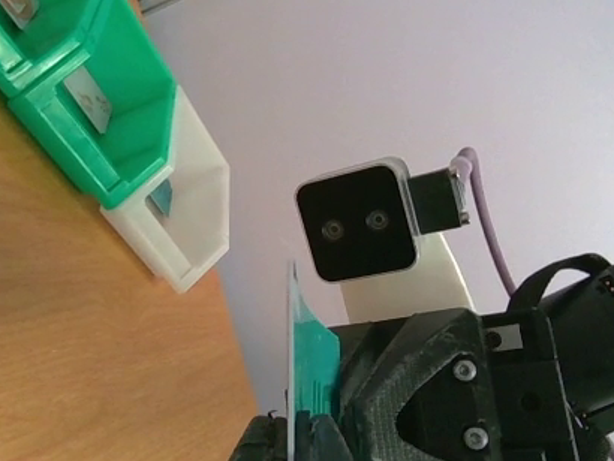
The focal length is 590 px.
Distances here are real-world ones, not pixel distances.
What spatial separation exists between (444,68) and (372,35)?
0.11 metres

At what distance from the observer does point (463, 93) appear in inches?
29.67

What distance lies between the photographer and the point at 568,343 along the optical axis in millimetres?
263

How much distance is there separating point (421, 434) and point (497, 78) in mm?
646

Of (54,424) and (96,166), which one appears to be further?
(96,166)

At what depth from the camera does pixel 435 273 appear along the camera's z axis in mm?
228

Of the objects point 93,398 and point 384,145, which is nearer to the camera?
point 93,398

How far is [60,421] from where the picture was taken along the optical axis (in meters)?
0.39

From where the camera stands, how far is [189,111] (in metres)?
0.62

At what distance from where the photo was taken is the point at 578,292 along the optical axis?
0.895 feet

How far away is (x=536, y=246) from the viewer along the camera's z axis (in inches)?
28.23

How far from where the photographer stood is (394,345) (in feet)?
0.59

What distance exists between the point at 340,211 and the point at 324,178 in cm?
1.4

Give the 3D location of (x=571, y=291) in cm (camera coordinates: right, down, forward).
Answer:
(12.4, 2.8, 27.7)

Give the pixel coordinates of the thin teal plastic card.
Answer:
[297, 336]

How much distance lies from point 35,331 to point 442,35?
0.61m

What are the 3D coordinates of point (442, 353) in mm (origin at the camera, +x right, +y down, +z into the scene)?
(41, 37, 178)

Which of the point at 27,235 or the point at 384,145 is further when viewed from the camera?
the point at 384,145
